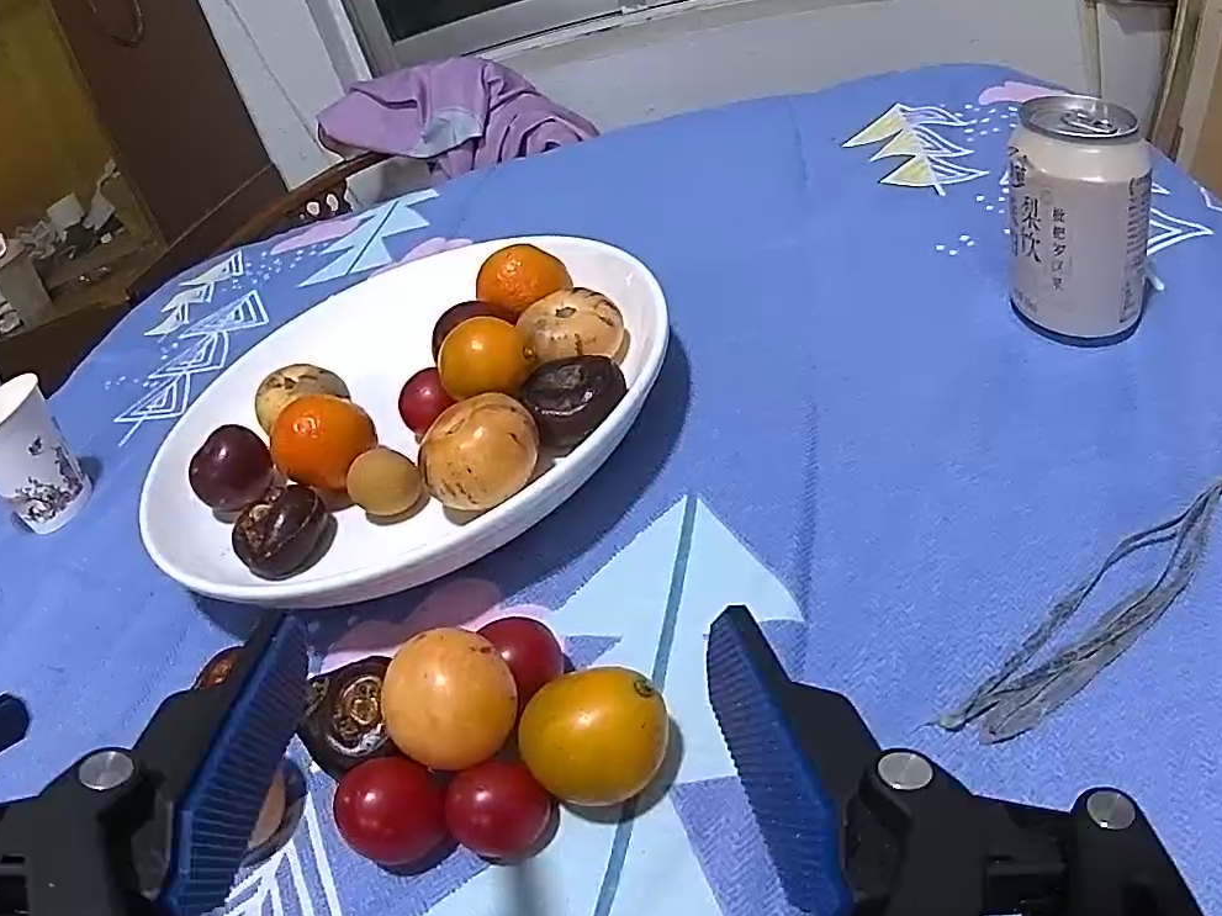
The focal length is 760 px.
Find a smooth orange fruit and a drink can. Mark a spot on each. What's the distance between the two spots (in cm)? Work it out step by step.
Smooth orange fruit: at (522, 273), depth ~ 34.8 cm
Drink can: at (1077, 155), depth ~ 20.9 cm
Difference in the image plane ~ 20.5 cm
Depth difference = 34.8 - 20.9 = 13.9 cm
Distance = sqrt(difference in the image plane**2 + depth difference**2) = sqrt(20.5**2 + 13.9**2) = 24.8 cm
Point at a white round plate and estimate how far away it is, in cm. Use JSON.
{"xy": [371, 334], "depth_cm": 43.1}
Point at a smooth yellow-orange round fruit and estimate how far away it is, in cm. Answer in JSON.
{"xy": [591, 729], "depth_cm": 17.2}
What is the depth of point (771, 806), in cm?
8.6
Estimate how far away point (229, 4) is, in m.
1.31
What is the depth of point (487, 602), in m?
0.26
